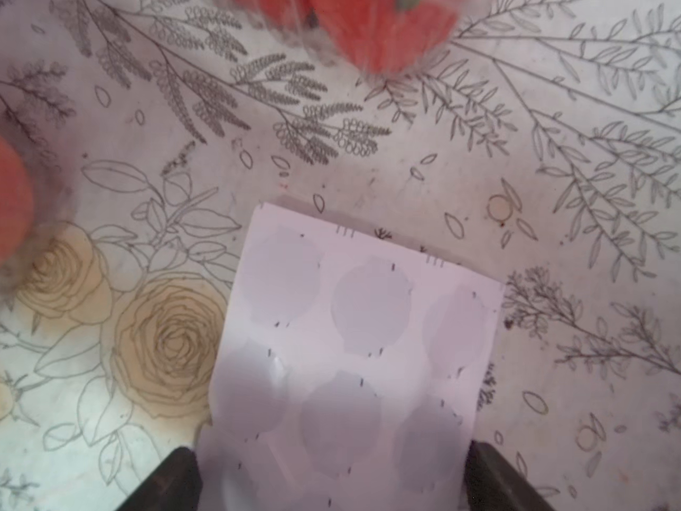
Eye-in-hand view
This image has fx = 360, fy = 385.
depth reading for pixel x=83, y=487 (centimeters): 9.5
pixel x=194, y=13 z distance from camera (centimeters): 11.1
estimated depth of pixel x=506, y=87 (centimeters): 11.1
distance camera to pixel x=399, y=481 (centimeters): 9.4
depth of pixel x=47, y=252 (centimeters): 10.2
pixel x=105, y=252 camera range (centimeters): 10.3
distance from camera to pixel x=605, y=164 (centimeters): 10.9
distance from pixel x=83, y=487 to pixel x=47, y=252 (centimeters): 6.3
